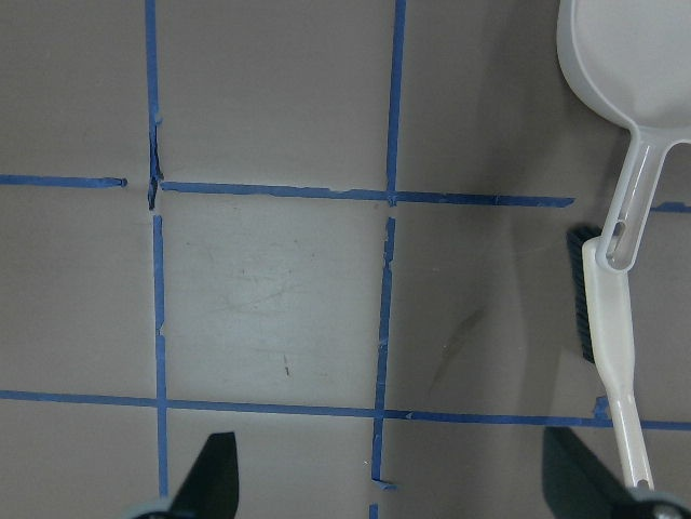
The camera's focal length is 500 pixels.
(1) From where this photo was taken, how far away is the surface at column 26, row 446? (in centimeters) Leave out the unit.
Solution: 57
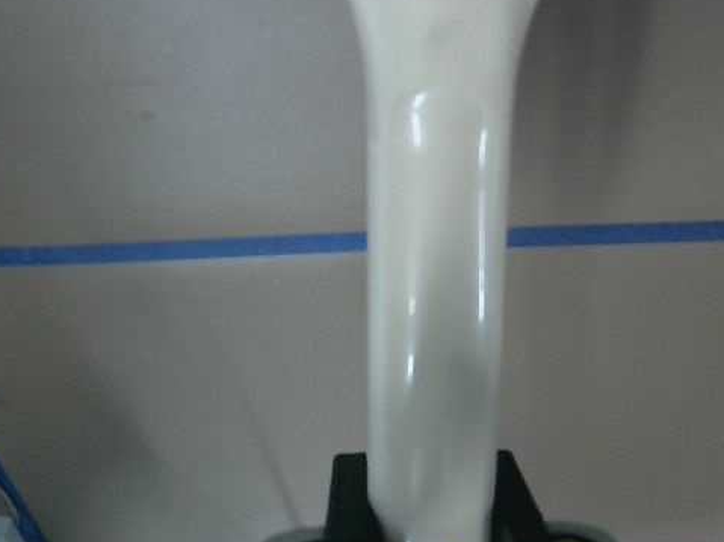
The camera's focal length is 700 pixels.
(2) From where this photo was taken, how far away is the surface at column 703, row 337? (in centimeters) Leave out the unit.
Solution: 30
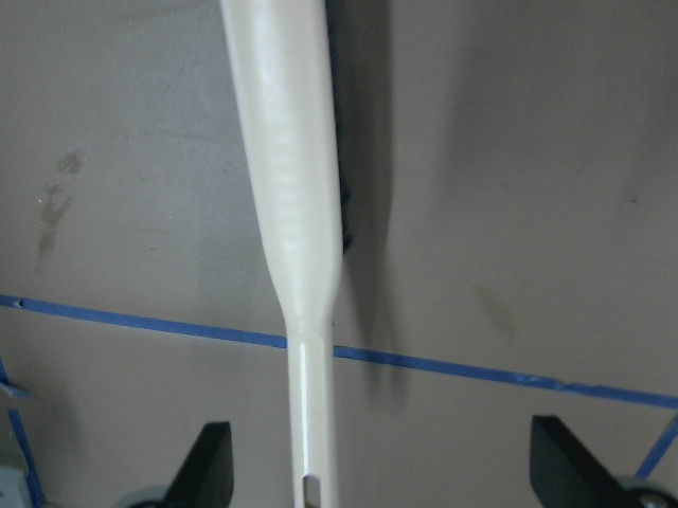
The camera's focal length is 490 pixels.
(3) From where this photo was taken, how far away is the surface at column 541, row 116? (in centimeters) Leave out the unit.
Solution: 27
